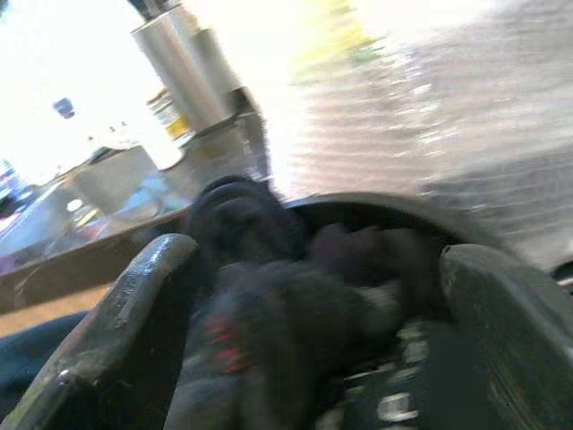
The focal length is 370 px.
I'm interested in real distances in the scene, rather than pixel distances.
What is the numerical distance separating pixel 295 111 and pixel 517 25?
135 mm

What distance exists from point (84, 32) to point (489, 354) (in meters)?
0.96

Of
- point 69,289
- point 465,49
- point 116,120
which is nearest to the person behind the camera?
point 465,49

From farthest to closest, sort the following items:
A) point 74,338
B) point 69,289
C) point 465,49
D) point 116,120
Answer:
point 116,120 > point 69,289 > point 465,49 > point 74,338

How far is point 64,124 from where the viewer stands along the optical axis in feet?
3.13

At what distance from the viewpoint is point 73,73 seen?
0.86 metres

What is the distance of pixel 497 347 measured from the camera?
0.07 metres

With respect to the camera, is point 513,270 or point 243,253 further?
point 243,253

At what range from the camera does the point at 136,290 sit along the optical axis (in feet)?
0.23

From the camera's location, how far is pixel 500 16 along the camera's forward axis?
186 mm

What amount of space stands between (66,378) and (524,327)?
78 millimetres

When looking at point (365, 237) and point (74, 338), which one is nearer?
point (74, 338)

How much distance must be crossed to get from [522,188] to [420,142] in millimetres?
78

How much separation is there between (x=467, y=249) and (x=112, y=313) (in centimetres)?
8.4

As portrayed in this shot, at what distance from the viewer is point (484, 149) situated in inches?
8.97

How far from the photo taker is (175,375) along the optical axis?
3.09 inches

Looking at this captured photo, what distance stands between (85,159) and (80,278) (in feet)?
1.50

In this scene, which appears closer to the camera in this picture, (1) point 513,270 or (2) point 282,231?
(1) point 513,270

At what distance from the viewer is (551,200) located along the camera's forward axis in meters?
0.24

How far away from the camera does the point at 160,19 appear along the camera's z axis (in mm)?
671

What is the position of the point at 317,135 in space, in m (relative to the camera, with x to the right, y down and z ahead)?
(0.019, -0.053, 0.248)

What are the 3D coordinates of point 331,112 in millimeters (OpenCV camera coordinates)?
(28, -65, 233)

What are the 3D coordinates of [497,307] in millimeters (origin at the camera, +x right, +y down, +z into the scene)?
(44, 20, 75)
